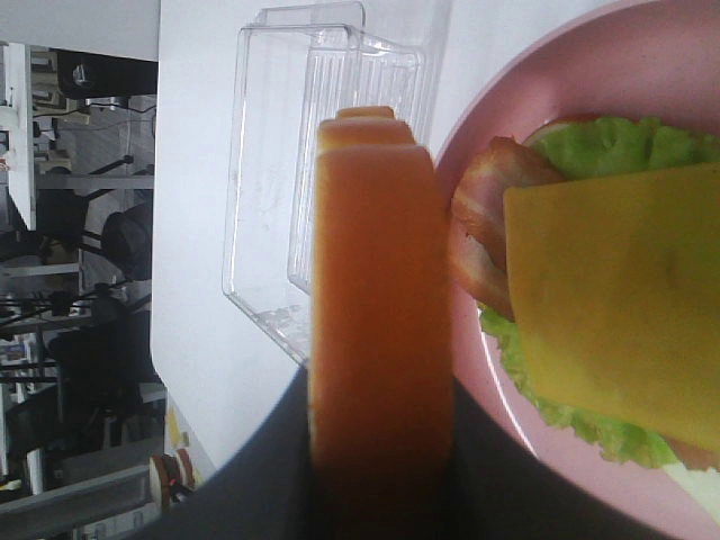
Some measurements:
(1) Does the point at (90, 345) lie beyond 4.8 meters of the camera?
Solution: No.
(2) Please report how much more distance separates the camera from the point at (46, 417) than from the point at (654, 388). In m, please.
Solution: 1.840
(3) How far away from the viewer does the point at (342, 194) sit (m)?
Solution: 0.076
(4) The point at (615, 223) and the point at (649, 39): distance (m)?
Solution: 0.061
(5) What distance separates the point at (56, 460) from the camera (m)?
Solution: 2.594
